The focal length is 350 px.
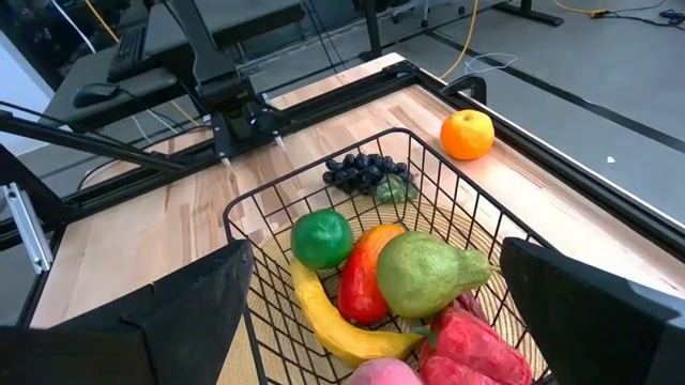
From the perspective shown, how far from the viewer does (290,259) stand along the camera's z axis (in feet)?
1.487

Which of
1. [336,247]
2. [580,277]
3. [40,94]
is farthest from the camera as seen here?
[40,94]

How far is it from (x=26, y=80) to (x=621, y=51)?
4464mm

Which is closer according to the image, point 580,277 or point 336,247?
point 580,277

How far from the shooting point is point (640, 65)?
2.116 meters

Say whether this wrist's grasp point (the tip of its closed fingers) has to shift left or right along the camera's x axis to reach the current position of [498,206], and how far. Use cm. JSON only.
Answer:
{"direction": "right", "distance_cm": 11.1}

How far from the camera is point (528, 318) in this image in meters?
0.093

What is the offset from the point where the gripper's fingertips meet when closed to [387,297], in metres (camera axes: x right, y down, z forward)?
(0.022, 0.072, 0.185)

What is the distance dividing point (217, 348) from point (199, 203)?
55.6 cm

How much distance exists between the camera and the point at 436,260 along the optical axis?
295 mm

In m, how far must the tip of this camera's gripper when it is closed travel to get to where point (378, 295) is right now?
0.245

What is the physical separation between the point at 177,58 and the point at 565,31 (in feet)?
9.544

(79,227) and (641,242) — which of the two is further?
(79,227)

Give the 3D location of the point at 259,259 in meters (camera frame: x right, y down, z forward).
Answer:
(-0.120, 0.089, 0.458)

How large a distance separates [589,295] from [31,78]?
3.913 m

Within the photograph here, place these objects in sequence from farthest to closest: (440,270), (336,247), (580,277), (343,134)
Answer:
1. (343,134)
2. (336,247)
3. (440,270)
4. (580,277)

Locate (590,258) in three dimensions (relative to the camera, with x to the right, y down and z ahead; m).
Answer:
(0.258, 0.071, 0.367)

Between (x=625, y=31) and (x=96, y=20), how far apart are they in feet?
13.424

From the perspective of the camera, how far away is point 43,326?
18.28 inches

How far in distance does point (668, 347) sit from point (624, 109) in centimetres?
234.9

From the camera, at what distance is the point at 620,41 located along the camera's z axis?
2.390 meters

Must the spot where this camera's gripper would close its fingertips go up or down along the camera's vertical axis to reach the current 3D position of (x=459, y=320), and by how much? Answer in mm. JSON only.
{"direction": "down", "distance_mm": 86}

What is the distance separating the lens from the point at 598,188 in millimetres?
417

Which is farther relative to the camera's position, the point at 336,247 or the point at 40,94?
the point at 40,94

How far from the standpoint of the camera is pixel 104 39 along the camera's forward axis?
2914 millimetres

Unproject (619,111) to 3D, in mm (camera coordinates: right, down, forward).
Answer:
(1462, -436, 1858)

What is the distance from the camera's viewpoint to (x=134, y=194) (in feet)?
2.117
